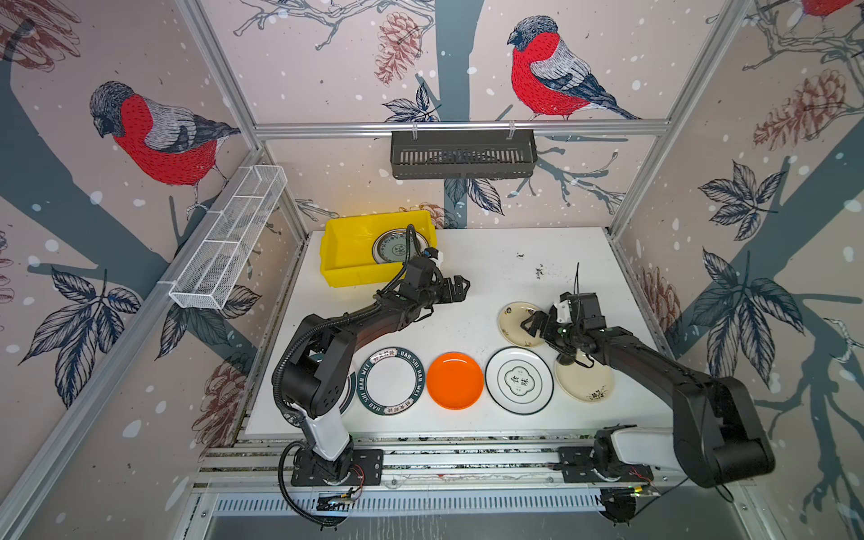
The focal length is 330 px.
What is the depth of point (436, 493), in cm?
71.4
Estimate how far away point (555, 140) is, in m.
1.03
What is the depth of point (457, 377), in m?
0.88
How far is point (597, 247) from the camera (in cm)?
121.8
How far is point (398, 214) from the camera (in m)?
1.21
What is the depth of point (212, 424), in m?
0.79
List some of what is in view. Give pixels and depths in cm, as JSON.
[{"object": "white wire mesh basket", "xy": [236, 222], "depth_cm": 83.8}, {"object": "orange plate", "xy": [455, 380], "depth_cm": 87.5}, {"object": "aluminium rail base", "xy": [245, 474], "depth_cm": 74.7}, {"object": "aluminium frame crossbar", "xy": [267, 131], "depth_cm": 95.9}, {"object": "white plate black clover pattern", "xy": [518, 381], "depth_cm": 87.3}, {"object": "white plate green lettered rim", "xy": [390, 381], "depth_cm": 87.7}]
